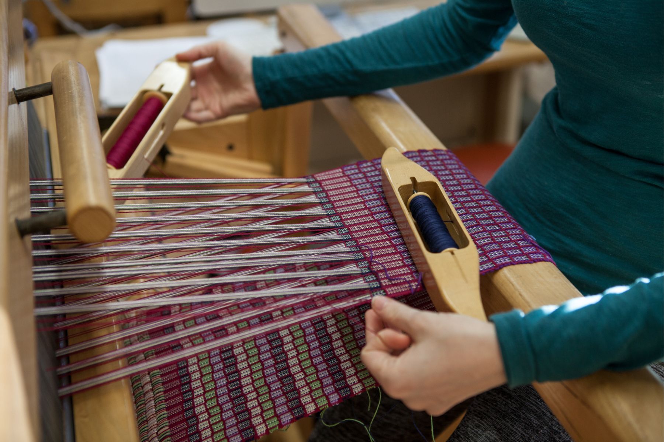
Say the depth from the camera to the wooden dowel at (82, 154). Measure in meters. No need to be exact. 0.64m.
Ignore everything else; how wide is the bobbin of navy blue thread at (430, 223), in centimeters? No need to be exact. 2cm.
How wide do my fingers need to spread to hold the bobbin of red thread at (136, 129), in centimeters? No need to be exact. 2cm.
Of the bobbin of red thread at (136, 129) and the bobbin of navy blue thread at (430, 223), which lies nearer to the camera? The bobbin of navy blue thread.
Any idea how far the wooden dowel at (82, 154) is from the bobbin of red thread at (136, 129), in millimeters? 252mm.
